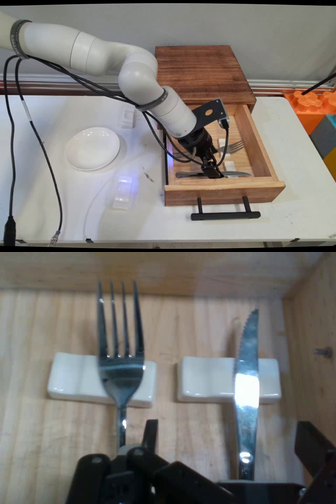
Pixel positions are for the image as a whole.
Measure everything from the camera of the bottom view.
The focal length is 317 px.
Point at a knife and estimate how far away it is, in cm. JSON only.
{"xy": [247, 389], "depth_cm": 22.9}
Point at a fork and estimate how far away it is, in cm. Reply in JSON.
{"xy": [121, 357], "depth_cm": 22.4}
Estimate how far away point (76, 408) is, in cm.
23.5
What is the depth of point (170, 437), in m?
0.233
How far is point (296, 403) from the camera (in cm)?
24.6
